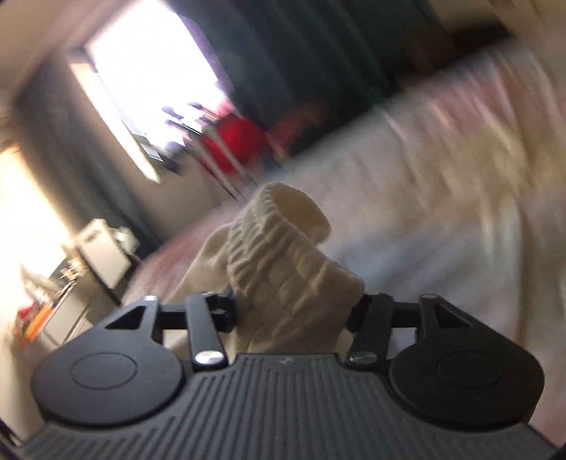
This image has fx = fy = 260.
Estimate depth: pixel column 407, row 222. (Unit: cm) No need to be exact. 29 centimetres
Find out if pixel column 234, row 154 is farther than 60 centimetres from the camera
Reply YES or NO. YES
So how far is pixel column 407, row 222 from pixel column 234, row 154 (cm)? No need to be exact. 117 centimetres
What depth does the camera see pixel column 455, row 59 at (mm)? 807 millimetres
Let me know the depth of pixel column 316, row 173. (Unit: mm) 565 millimetres
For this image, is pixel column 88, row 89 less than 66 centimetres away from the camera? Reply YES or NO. NO
